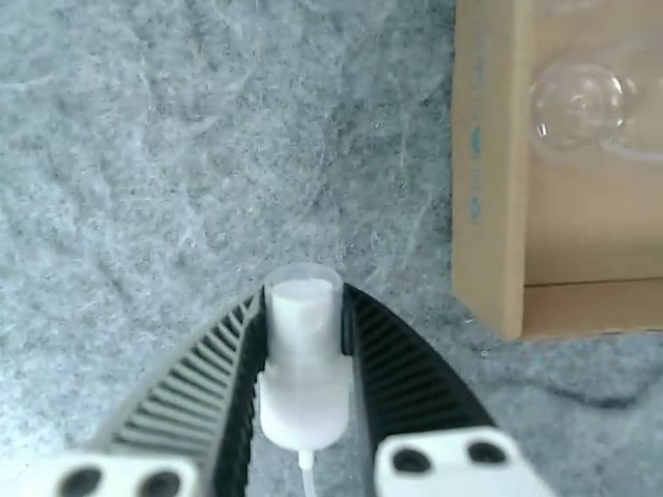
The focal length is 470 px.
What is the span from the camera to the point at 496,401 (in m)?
0.193

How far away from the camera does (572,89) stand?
167 mm

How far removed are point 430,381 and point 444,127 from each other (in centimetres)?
10.4

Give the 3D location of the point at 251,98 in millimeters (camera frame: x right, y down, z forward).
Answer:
(-28, -55, 166)

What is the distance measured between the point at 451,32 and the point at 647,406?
0.170m

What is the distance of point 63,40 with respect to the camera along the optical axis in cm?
16.0

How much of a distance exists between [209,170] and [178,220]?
2.2 centimetres

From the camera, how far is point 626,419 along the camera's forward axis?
19.6 centimetres

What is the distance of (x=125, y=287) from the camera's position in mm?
179

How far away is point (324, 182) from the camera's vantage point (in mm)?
172

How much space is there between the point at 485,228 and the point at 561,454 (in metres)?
0.119

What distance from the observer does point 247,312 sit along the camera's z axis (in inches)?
4.77

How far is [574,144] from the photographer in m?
0.172

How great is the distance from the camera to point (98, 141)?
0.167m

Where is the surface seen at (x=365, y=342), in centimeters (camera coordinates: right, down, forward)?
(0.8, 2.1, 11.2)

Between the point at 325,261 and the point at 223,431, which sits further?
the point at 325,261

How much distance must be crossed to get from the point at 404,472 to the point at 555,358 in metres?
0.140

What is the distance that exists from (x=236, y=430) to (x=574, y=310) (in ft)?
0.401

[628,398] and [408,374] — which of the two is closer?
[408,374]

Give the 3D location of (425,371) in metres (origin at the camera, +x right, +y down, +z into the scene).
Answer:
(0.020, 0.025, 0.101)

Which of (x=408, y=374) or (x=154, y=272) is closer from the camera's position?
(x=408, y=374)
